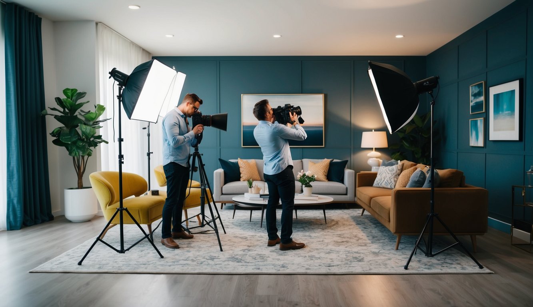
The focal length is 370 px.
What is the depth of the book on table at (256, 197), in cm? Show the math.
Endpoints: (244, 196), (268, 197)
Physical size ~ 29.4 cm
Size in pixels = sqrt((268 - 244)**2 + (197 - 196)**2) = 24 px
Depth = focal length * physical size / size in pixels = 370 * 29.4 / 24 = 453.2 cm
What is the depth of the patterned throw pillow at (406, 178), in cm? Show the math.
Endpoints: (416, 166), (395, 188)
Physical size ~ 37.0 cm
Size in pixels = sqrt((416 - 395)**2 + (188 - 166)**2) = 30 px
Depth = focal length * physical size / size in pixels = 370 * 37.0 / 30 = 456.3 cm
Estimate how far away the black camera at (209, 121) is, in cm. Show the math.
Endpoints: (192, 120), (227, 122)
Physical size ~ 33.0 cm
Size in pixels = sqrt((227 - 192)**2 + (122 - 120)**2) = 35 px
Depth = focal length * physical size / size in pixels = 370 * 33.0 / 35 = 348.9 cm
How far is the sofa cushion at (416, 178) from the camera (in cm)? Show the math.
Endpoints: (406, 187), (425, 173)
Physical size ~ 24.2 cm
Size in pixels = sqrt((425 - 406)**2 + (187 - 173)**2) = 24 px
Depth = focal length * physical size / size in pixels = 370 * 24.2 / 24 = 373.1 cm
